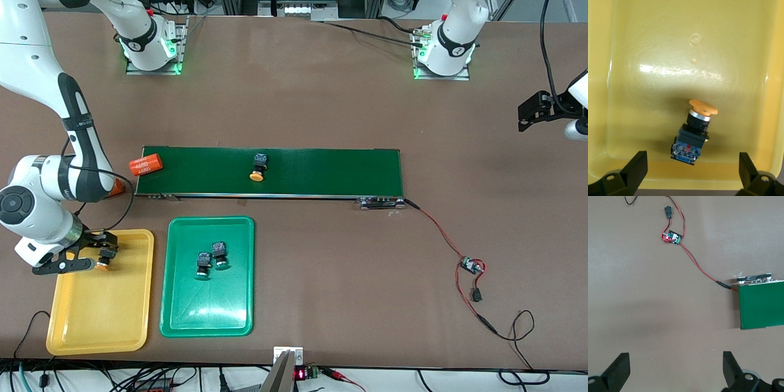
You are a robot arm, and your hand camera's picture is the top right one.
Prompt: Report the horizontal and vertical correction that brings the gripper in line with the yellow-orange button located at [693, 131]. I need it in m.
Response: 0.003 metres left, then 0.015 metres up.

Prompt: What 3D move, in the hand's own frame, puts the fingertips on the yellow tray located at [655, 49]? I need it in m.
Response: 0.054 metres left, then 0.119 metres up, then 0.059 metres forward.

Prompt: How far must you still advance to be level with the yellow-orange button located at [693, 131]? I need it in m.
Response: 0.037 metres.

